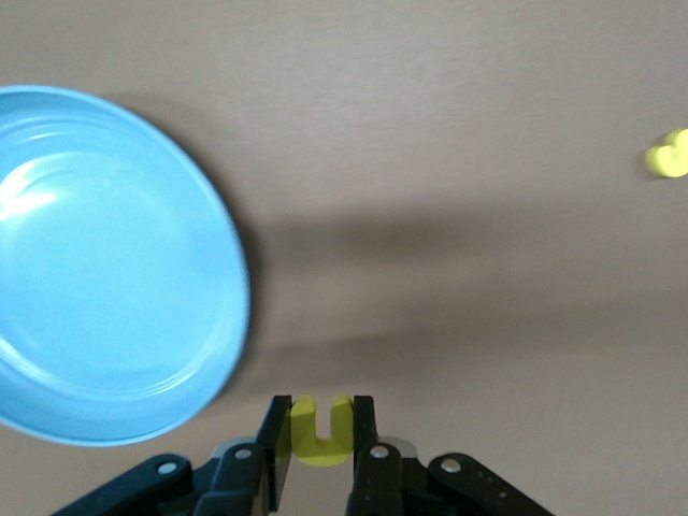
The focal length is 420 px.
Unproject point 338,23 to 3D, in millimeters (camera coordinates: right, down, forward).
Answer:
(-5, -118, 203)

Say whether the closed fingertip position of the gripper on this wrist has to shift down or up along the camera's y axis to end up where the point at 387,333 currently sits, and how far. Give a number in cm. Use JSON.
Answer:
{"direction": "up", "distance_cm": 2.1}

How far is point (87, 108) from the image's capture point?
0.201 metres

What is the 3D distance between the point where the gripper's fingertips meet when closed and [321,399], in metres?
0.091

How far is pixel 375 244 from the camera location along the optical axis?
22.8 cm

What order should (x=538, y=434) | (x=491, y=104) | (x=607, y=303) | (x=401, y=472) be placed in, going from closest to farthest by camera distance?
1. (x=401, y=472)
2. (x=491, y=104)
3. (x=607, y=303)
4. (x=538, y=434)

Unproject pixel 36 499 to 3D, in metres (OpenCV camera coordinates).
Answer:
(-0.212, 0.161, 0.282)

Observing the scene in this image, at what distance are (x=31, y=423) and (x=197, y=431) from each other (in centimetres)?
9.3

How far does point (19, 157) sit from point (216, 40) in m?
0.124

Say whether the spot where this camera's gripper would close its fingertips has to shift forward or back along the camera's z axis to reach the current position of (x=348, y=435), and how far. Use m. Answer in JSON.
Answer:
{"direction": "back", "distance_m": 0.018}

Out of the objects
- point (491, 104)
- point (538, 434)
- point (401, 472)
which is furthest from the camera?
point (538, 434)

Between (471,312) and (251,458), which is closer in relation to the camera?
(251,458)

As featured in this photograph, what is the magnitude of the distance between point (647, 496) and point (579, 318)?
0.421 feet

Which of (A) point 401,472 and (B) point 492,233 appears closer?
(A) point 401,472

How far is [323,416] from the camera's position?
256 mm

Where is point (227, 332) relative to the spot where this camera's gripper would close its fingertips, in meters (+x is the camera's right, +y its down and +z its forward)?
(-0.055, -0.024, 0.063)

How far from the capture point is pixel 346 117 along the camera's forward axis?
0.699 ft

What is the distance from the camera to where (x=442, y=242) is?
8.90 inches

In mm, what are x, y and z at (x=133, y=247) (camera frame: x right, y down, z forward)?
(-119, -8, 230)

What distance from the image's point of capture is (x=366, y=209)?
0.735 ft

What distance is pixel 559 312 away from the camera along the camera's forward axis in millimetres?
232

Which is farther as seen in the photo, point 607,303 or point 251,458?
point 607,303

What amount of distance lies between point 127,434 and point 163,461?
159 mm

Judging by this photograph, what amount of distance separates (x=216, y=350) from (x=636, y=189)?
240 millimetres

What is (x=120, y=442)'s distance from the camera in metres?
0.235

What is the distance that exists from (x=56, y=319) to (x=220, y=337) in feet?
0.339

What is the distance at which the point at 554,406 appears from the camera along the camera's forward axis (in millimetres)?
246
